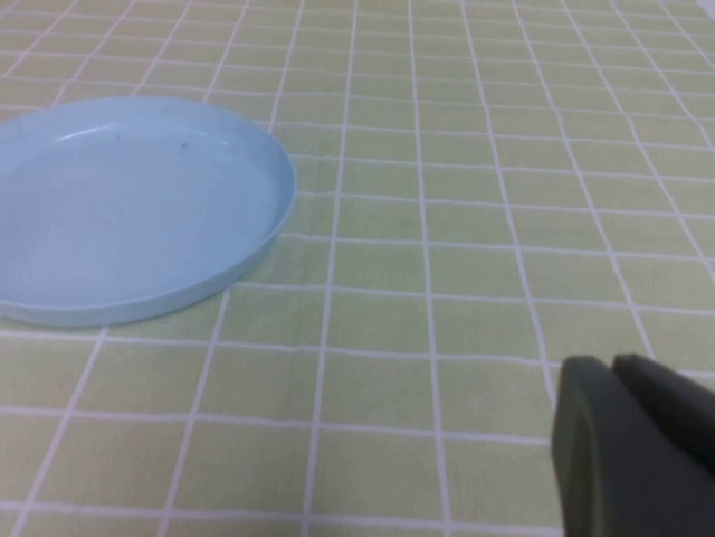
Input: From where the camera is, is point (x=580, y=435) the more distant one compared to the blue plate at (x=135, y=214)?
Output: no
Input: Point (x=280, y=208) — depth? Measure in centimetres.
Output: 37 cm
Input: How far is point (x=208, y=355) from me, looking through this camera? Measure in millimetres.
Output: 305 mm
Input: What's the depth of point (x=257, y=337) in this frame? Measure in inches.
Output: 12 in
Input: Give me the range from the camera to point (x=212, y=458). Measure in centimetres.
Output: 26 cm
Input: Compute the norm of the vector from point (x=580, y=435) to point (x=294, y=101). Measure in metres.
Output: 0.43 m
